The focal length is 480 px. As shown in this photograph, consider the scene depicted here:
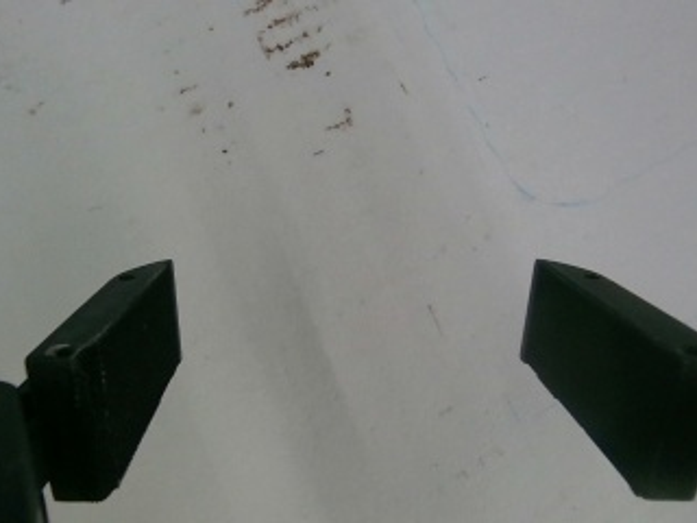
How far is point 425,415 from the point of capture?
8.18 inches

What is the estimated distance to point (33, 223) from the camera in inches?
7.30

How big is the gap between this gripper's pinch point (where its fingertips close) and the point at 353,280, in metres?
0.10

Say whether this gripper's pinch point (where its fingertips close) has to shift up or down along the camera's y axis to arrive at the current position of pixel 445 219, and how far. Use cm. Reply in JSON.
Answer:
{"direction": "up", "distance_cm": 2.6}

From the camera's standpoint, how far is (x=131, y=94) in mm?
199

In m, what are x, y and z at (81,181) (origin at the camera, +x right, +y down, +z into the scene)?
(-0.113, -0.034, 0.191)

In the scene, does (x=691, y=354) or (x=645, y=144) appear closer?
(x=691, y=354)

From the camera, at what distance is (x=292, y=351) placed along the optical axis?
0.20 meters

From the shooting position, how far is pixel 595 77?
0.24 m

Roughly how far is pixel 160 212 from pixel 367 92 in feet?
0.35

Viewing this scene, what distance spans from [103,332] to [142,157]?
15.1 cm

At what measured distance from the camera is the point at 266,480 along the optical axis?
0.630 feet

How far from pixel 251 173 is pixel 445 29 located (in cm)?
11.8

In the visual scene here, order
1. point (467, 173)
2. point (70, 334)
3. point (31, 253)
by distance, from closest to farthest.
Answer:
point (70, 334) → point (31, 253) → point (467, 173)

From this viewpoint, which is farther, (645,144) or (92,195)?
(645,144)

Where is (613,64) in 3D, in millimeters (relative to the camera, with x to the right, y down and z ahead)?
(131, -98, 245)

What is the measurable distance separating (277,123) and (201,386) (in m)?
0.12

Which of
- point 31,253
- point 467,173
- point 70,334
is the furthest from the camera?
point 467,173

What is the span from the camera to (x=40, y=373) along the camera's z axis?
0.06 metres

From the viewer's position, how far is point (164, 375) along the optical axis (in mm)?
90

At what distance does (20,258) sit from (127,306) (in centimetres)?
14.7

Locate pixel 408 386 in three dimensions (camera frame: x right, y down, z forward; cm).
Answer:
(2.5, 5.4, 20.8)

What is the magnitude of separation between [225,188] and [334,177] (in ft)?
0.16

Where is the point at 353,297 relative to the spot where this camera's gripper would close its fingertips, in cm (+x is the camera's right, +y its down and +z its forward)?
(0.3, 0.9, 9.5)

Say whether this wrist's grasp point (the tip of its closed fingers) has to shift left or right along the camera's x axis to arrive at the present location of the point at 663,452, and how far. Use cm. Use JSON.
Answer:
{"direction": "right", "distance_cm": 4.7}

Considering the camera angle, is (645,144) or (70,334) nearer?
(70,334)

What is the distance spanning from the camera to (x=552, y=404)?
21.9cm
